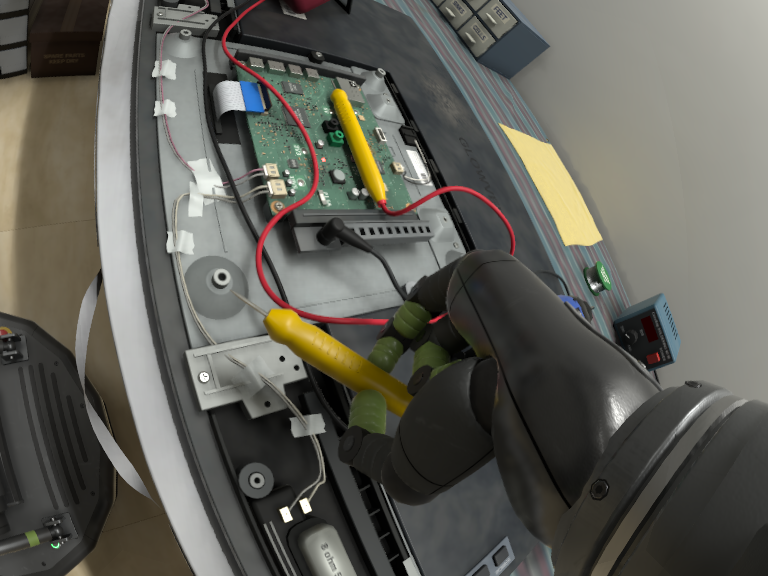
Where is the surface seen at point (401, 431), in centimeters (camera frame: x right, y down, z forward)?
(0.5, 4.3, 10.9)

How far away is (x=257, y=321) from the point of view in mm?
216

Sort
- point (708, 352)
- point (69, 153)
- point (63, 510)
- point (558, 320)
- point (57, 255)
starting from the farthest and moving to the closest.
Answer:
point (69, 153) > point (57, 255) > point (708, 352) > point (63, 510) > point (558, 320)

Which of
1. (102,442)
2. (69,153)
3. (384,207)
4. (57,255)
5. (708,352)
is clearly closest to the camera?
(102,442)

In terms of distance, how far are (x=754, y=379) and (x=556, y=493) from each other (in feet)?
2.969

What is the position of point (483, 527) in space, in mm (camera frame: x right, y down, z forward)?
(72, 174, 238)

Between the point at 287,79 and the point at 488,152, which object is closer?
the point at 287,79

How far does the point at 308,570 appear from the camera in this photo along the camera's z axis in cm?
16.2

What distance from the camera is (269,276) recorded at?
232 millimetres

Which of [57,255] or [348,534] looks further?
[57,255]

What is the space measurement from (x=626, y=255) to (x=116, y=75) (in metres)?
0.926

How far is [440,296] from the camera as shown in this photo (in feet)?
0.528

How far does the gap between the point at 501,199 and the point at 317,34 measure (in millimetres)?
288

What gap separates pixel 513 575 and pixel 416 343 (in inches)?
10.48

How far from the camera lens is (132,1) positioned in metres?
0.258

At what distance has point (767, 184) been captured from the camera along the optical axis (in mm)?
480

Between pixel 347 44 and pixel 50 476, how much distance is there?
31.89 inches

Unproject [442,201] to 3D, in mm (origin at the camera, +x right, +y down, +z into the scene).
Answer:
(59, -87, 378)

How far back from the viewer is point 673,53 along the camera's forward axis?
56.4 centimetres

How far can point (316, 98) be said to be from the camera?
307 mm

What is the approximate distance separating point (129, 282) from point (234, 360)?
80mm

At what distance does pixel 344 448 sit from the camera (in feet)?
0.486

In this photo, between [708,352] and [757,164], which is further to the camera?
[708,352]
